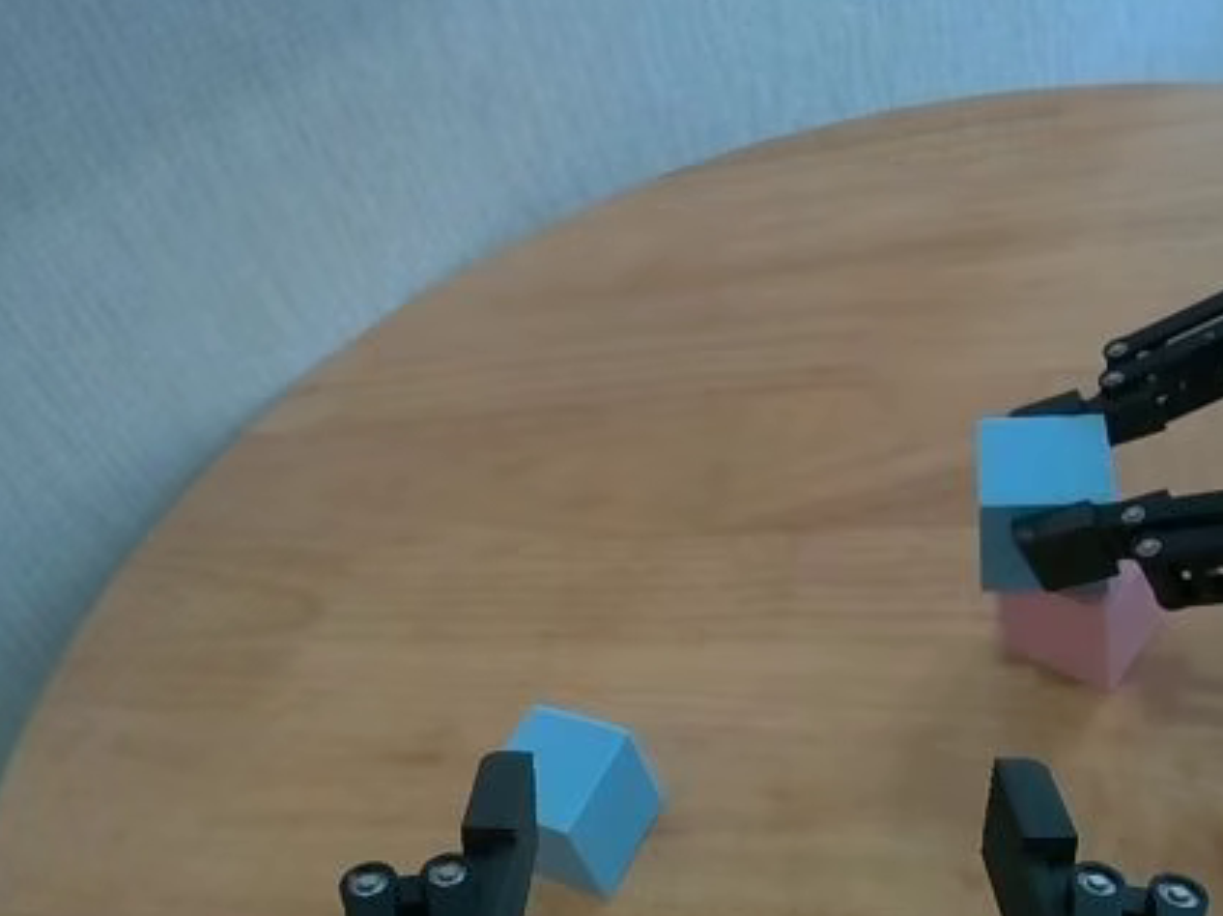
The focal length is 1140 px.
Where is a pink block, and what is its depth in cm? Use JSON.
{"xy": [1094, 633], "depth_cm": 27.1}
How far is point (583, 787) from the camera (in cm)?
26.6
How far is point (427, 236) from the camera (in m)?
0.562
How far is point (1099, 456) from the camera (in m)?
0.258
